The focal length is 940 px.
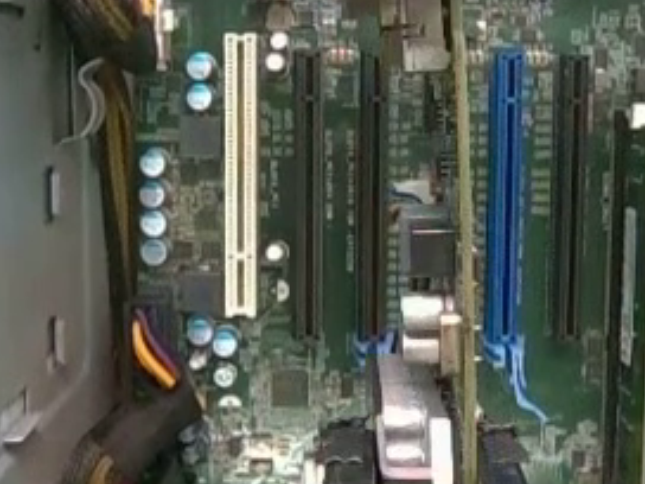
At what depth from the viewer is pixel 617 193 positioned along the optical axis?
0.950ft

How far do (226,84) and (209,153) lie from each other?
0.023 m

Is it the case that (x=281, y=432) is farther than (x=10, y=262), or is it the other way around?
(x=281, y=432)

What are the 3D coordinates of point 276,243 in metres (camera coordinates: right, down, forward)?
(-0.014, 0.000, 0.292)

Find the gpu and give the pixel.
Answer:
(425, 378)

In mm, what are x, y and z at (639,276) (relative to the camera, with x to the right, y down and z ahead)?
(100, 11, 292)

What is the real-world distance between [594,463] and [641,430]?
1.9 cm

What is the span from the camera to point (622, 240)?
0.292 meters

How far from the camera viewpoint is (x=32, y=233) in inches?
8.84

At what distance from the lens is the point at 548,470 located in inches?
11.99

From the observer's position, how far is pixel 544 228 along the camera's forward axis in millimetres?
292

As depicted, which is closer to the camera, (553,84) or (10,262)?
(10,262)

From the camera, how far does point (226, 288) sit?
285 mm

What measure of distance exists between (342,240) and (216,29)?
0.076 meters

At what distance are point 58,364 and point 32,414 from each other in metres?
0.024

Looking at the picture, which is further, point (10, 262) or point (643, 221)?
point (643, 221)

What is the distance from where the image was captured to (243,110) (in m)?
0.278

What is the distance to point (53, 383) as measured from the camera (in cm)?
24.5
